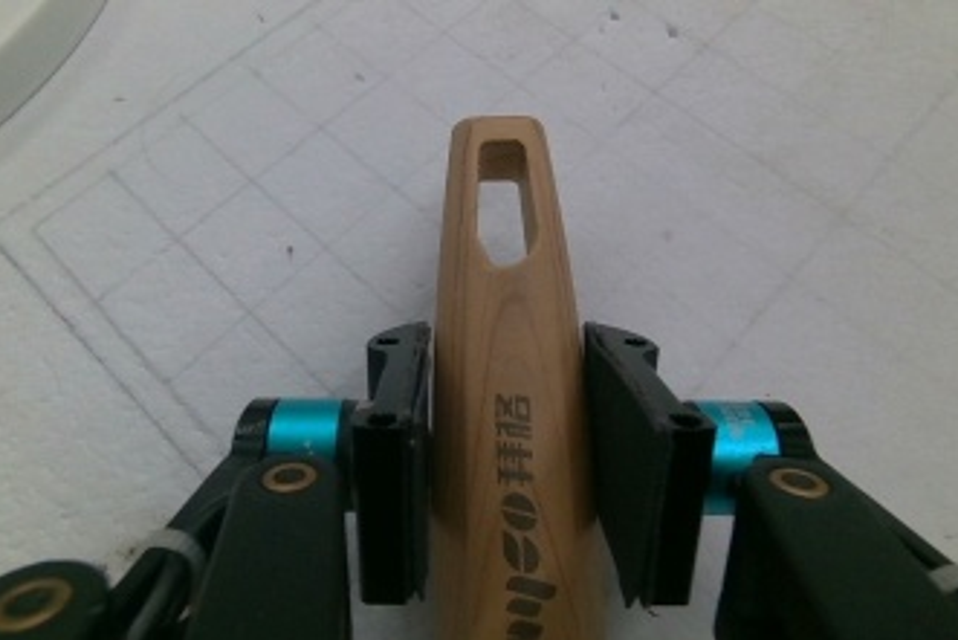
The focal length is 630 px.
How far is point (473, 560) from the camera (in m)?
0.073
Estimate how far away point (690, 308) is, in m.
0.123
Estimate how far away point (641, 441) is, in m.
0.071
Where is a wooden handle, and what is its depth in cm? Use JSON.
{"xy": [516, 528], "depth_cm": 7.4}
